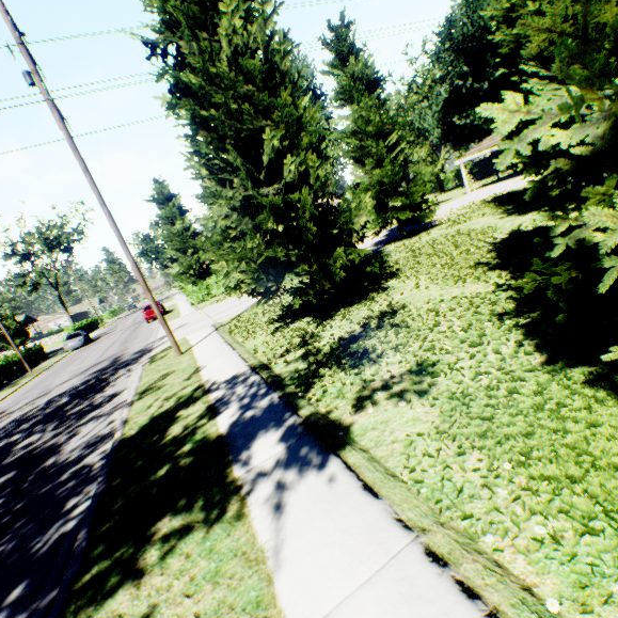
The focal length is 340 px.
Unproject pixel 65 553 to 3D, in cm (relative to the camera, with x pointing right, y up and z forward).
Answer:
(-317, -320, 453)

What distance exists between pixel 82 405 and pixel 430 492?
1255 cm

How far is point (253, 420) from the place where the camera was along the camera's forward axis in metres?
5.81

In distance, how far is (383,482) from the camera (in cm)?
340

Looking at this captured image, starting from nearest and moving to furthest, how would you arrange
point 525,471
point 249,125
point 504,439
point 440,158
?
point 525,471
point 504,439
point 249,125
point 440,158

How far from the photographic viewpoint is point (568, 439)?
10.1 feet

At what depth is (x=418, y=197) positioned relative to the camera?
19.0 meters

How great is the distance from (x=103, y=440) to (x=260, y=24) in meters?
10.5

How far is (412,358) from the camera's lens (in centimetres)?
592

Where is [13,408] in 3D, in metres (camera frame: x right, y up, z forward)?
(-13.97, -4.71, 16.59)

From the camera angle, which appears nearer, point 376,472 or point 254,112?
point 376,472

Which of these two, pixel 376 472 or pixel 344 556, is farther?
pixel 376 472

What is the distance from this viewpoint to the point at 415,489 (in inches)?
130

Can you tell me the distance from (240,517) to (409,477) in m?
1.88

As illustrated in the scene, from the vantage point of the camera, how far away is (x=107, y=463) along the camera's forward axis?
6379 millimetres

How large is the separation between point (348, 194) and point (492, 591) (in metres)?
21.3

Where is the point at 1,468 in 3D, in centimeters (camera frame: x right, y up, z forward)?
(-771, -400, 880)

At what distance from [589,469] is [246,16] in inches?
438

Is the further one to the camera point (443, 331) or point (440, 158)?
point (440, 158)

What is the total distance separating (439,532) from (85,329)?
65412 millimetres

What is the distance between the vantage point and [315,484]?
3.78m

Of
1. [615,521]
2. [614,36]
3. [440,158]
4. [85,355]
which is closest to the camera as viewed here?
[614,36]

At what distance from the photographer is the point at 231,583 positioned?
301 cm
